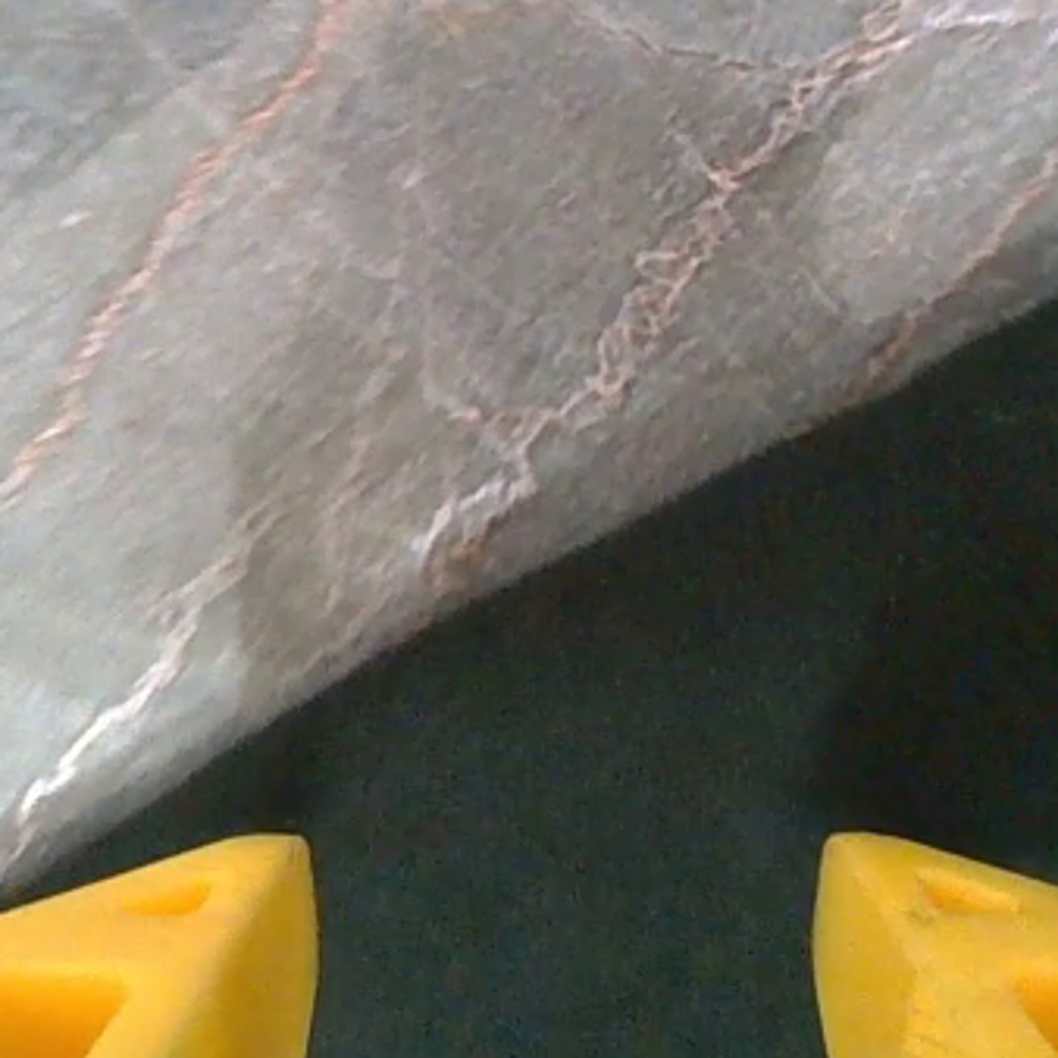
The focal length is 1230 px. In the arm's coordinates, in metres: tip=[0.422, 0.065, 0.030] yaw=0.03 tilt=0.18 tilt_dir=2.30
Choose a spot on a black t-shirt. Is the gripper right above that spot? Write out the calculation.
Black t-shirt: pixel (862, 693)
Going straight down, the gripper lands at: (577, 821)
Gap right in the picture ≈ 0.021 m
Gap up in the picture ≈ 0.014 m
Picture right, in the arm's axes = (cos(yaw), sin(yaw)) = (cos(0.03), sin(0.03)) = (1.000, 0.030)
Picture up, in the arm's axes = (-sin(yaw), cos(yaw)) = (-0.030, 1.000)
Move = gap right × picture right + gap up × picture up = 0.021 × (1.000, 0.030) + 0.014 × (-0.030, 1.000) = (0.021, 0.015) m
New position = tip + move = (0.422, 0.065) + (0.021, 0.015) = (0.443, 0.080) m
Length of the move = √(0.021² + 0.015²) = 0.026 m
Lined up (within 0.02 m)? 0.026 ≥ 0.02, so no
